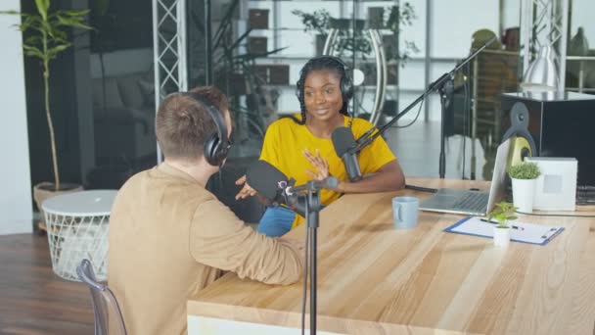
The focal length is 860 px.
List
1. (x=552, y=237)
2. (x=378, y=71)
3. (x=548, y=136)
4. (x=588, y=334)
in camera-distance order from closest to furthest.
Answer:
(x=588, y=334) < (x=552, y=237) < (x=548, y=136) < (x=378, y=71)

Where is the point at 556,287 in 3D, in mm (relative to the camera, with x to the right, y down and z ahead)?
(626, 290, 2084)

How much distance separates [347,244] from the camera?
2451 millimetres

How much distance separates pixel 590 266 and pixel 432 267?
16.6 inches

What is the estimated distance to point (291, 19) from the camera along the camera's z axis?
18.4 ft

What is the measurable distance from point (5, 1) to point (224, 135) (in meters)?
3.98

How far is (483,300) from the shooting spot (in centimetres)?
198

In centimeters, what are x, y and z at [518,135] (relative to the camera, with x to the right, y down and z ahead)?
(81, -12, 314)

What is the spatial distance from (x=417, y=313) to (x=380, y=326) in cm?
10

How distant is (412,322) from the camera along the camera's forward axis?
1841 millimetres

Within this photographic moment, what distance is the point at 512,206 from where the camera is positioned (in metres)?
2.61

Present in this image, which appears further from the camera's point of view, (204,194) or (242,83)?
(242,83)

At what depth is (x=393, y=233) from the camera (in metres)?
2.58

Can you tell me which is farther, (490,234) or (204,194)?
(490,234)

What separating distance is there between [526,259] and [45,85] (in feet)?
13.4

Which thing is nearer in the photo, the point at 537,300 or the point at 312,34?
the point at 537,300

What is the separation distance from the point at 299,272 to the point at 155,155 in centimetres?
399

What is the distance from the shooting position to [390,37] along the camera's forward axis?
539 cm

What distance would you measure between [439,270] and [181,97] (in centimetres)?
79

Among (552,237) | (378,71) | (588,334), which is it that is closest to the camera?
(588,334)

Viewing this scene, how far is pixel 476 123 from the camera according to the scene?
541cm

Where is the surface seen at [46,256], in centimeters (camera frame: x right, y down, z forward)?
(-151, 53, 519)

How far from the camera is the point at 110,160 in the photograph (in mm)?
6004
